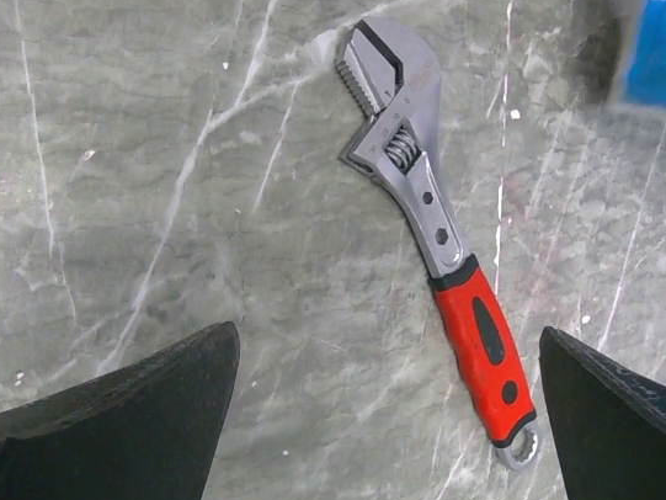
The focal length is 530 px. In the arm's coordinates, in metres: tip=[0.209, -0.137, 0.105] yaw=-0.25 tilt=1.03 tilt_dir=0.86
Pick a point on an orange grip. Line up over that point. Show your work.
Orange grip: at (473, 317)
Spot straight below the gripper: (259, 311)
Offset right in the picture ≈ 0.108 m
Offset up in the picture ≈ -0.006 m
Picture right, in the arm's axes = (cos(yaw), sin(yaw)) = (cos(-0.25), sin(-0.25)) = (0.969, -0.247)
Picture up, in the arm's axes = (-sin(yaw), cos(yaw)) = (0.247, 0.969)
Move = offset right × picture right + offset up × picture up = 0.108 × (0.969, -0.247) + (-0.006) × (0.247, 0.969) = (0.103, -0.032) m
New position = tip + move = (0.209, -0.137) + (0.103, -0.032) = (0.312, -0.169) m
Length of the move = √(0.103² + (-0.032)²) = 0.108 m
Lined up already (within 0.02 m)? 0.108 ≥ 0.02, so no
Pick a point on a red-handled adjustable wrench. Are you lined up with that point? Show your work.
Red-handled adjustable wrench: at (389, 70)
Spot straight below the gripper: (259, 311)
Offset right in the picture ≈ 0.051 m
Offset up in the picture ≈ 0.107 m
Picture right, in the arm's axes = (cos(yaw), sin(yaw)) = (cos(-0.25), sin(-0.25)) = (0.969, -0.247)
Picture up, in the arm's axes = (-sin(yaw), cos(yaw)) = (0.247, 0.969)
Move = offset right × picture right + offset up × picture up = 0.051 × (0.969, -0.247) + 0.107 × (0.247, 0.969) = (0.076, 0.091) m
New position = tip + move = (0.209, -0.137) + (0.076, 0.091) = (0.285, -0.046) m
Length of the move = √(0.076² + 0.091²) = 0.119 m
Lined up (within 0.02 m)? 0.119 ≥ 0.02, so no
